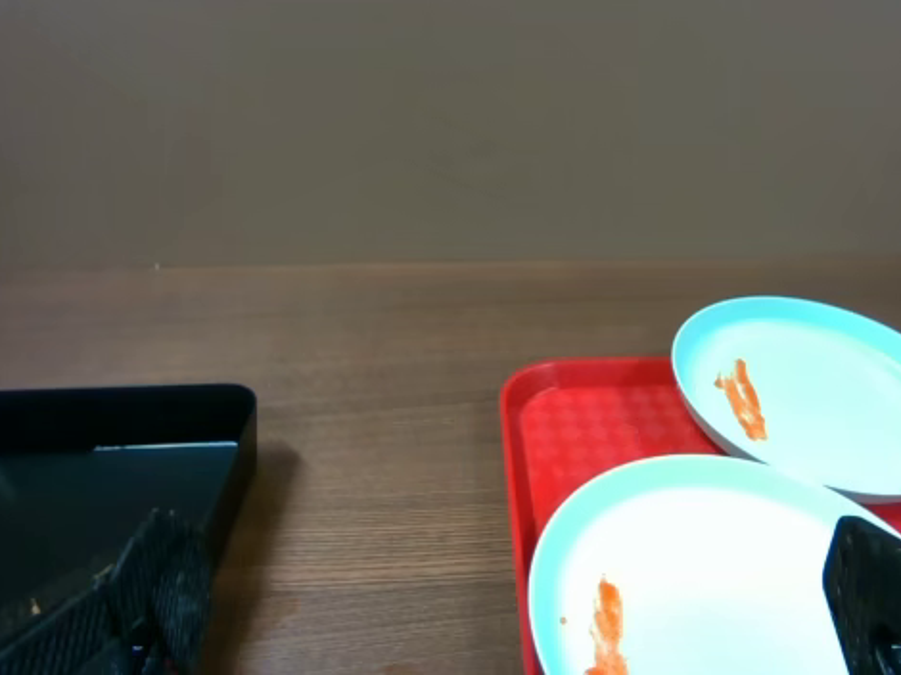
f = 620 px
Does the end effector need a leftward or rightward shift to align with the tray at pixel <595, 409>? Pretty sure it's right.
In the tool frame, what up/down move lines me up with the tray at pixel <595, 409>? You'd move 0.150 m down.
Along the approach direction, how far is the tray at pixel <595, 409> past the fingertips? Approx. 0.270 m.
